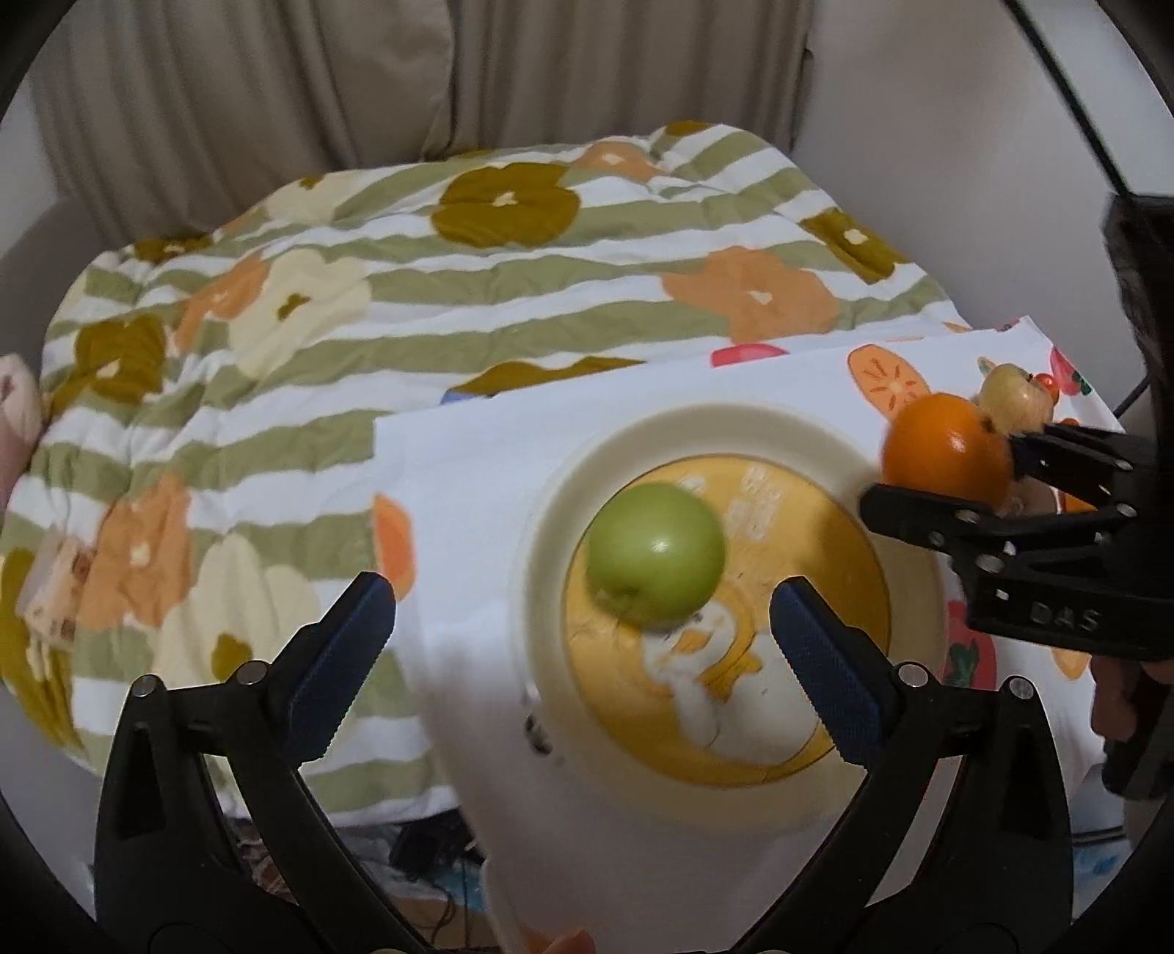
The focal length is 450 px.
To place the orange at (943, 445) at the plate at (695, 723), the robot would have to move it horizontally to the left in the image.
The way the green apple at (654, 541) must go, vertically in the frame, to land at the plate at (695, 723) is down.
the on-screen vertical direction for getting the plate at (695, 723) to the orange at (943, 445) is up
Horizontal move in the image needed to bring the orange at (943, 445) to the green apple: left.
